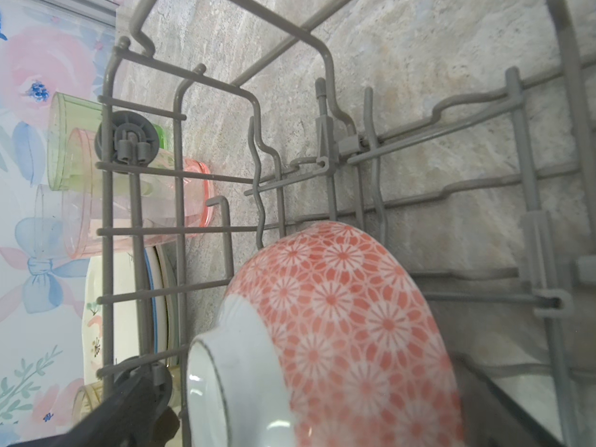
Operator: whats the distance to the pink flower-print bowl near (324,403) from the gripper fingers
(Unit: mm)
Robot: 20 millimeters
